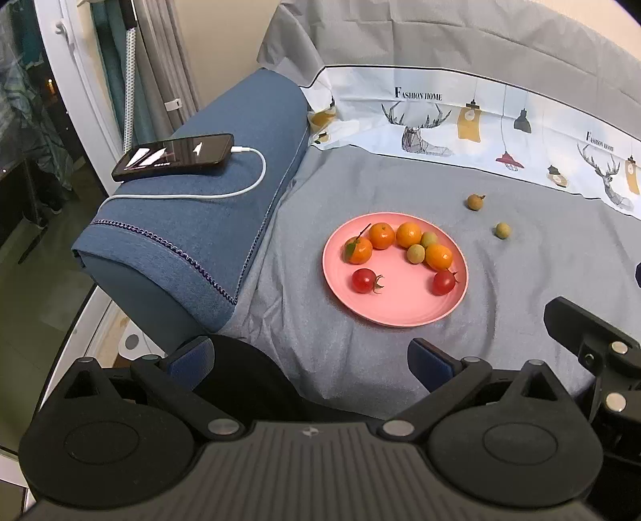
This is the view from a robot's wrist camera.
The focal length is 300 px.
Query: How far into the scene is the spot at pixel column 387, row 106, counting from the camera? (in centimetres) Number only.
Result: 66.4
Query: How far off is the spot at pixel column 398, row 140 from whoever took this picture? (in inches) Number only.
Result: 24.8
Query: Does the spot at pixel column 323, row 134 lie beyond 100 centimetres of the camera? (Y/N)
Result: N
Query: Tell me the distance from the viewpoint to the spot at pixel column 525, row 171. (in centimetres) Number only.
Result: 54.8
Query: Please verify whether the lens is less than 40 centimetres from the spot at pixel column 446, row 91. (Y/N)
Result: N
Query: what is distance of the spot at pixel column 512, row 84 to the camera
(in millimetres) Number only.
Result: 525
